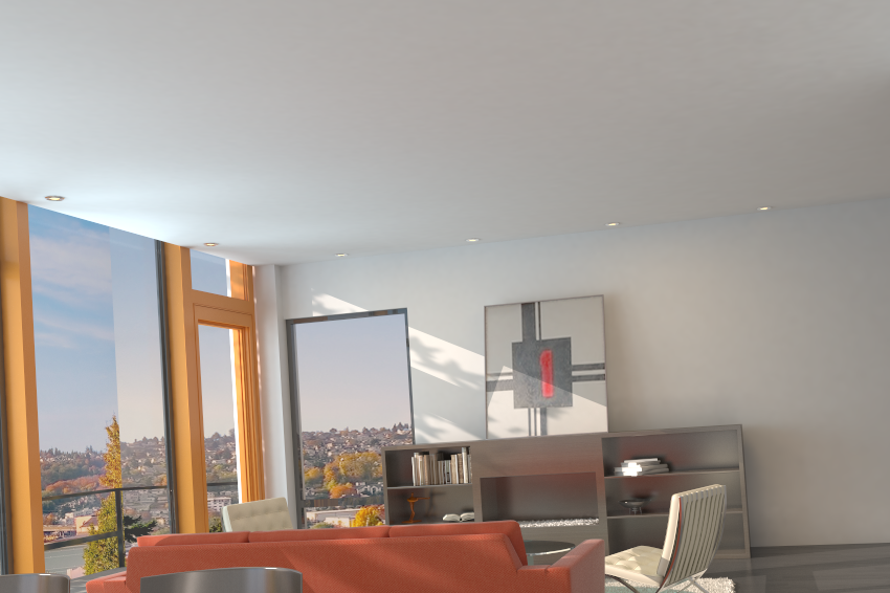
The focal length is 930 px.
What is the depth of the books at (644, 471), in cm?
854.0
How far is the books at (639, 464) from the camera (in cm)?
854.2
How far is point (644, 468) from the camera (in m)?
8.522
